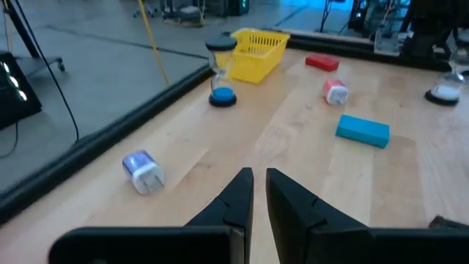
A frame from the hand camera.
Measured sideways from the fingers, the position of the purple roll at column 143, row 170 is 10 centimetres left.
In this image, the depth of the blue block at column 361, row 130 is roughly 30 centimetres.
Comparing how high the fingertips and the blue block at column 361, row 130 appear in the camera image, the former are lower.
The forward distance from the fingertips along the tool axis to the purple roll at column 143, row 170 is 11 centimetres.
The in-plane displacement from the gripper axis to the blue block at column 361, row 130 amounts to 15 centimetres right and 4 centimetres down.
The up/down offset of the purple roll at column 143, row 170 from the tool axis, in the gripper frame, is 6 centimetres down.
